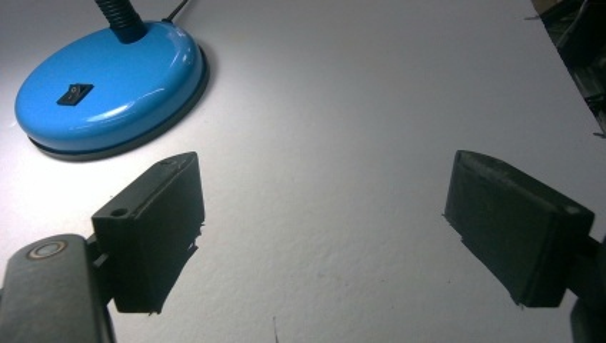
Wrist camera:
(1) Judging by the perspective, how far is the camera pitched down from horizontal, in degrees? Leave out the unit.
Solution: 52
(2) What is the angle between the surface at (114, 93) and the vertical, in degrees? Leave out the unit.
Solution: 87
